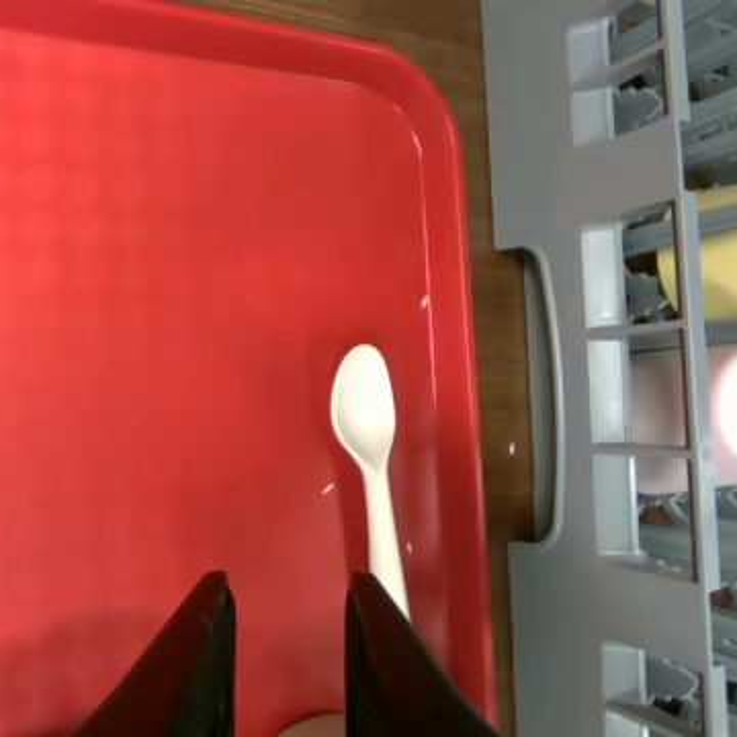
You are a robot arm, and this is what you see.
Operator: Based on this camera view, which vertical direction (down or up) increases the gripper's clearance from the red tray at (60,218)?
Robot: down
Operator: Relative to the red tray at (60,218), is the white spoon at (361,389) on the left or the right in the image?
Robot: right
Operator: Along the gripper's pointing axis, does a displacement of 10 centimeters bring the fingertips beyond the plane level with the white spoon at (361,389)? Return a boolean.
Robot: false
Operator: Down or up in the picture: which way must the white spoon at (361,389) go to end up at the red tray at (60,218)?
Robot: up
